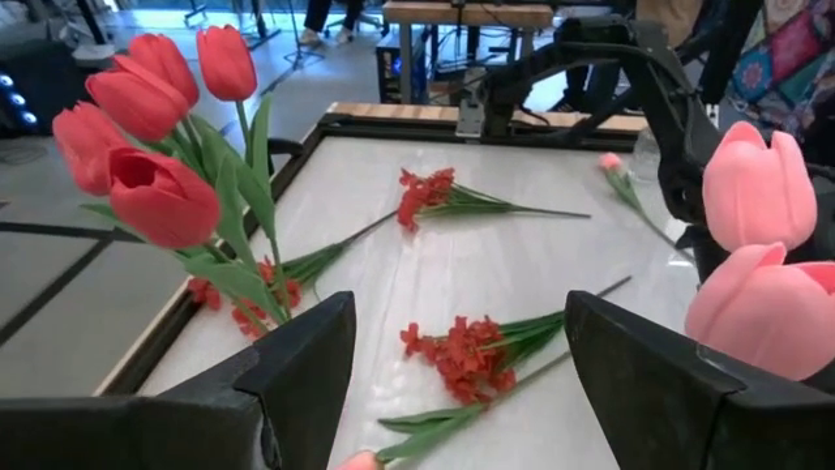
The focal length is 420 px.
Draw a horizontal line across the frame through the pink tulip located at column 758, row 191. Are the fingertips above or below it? Below.
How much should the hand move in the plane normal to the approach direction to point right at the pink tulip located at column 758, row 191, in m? 0.107 m right / 0.021 m up.
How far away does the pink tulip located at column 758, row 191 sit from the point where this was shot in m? Roughly 0.145 m.
